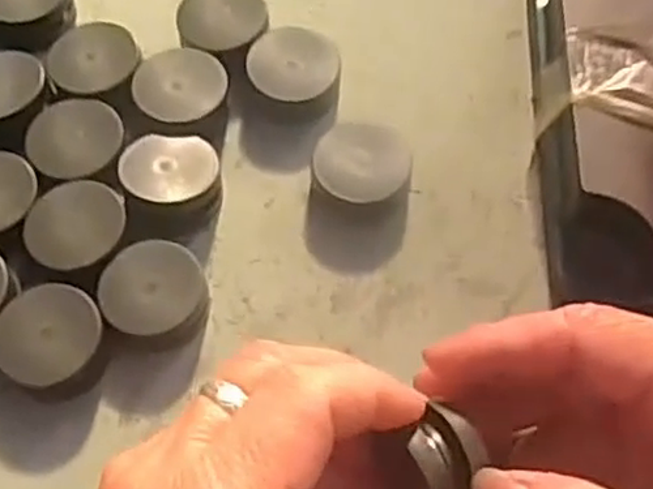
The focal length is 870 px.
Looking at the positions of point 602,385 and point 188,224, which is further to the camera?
point 188,224

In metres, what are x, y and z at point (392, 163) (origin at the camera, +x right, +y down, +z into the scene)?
(0.022, -0.027, 0.291)

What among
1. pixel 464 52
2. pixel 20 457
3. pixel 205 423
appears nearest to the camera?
pixel 205 423

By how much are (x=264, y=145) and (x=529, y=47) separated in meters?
0.105

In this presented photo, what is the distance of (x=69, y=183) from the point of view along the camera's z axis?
288 millimetres

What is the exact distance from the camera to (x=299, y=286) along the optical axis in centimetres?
28.3

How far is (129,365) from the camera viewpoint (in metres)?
0.270

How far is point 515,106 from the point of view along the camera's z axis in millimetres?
313

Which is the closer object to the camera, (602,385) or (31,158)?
(602,385)

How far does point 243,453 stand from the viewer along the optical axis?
7.22 inches

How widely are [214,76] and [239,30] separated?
2.3 cm

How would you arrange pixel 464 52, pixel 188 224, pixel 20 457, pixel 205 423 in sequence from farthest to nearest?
pixel 464 52, pixel 188 224, pixel 20 457, pixel 205 423

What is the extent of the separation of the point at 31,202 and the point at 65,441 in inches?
3.12

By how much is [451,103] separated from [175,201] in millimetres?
107

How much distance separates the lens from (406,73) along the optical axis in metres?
0.324

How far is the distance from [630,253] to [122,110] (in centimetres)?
17.3

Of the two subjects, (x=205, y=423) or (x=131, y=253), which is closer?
(x=205, y=423)

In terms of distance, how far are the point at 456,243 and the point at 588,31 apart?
3.21 inches

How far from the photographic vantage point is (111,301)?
0.265 metres

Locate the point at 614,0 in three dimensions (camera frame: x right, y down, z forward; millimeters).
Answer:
(95, -81, 294)

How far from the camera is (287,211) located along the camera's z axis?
0.969 feet

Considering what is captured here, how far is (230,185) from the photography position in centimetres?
30.1

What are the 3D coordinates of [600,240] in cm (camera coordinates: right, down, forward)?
(8.5, -0.1, 27.2)
